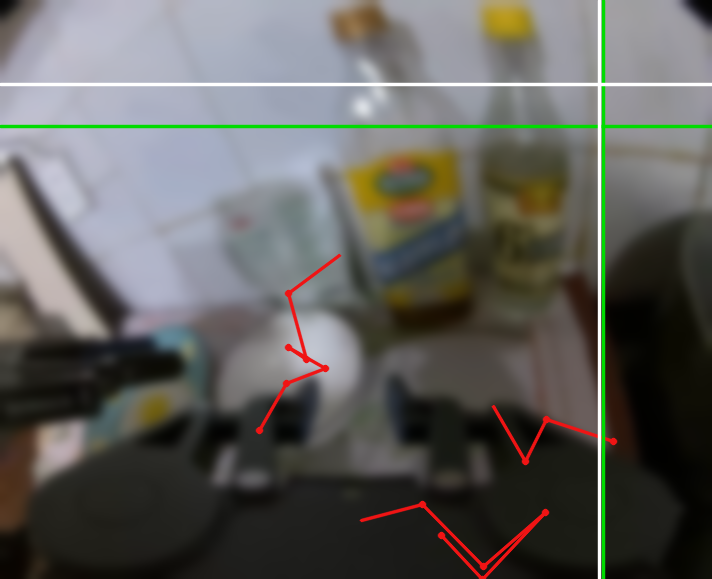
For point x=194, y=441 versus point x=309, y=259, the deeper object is point x=309, y=259.
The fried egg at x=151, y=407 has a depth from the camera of 285 millimeters.
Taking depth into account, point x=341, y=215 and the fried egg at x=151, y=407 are 267 millimeters apart.
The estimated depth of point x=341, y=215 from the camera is 267 millimeters.
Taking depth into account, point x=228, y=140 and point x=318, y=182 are 92 millimeters apart.
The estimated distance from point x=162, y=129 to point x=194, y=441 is 298 millimeters.
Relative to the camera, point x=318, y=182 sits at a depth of 242 millimeters.
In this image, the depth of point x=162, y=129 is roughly 241 millimeters.
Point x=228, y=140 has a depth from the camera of 245 millimeters.
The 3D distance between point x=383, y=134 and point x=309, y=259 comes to 127 millimeters.
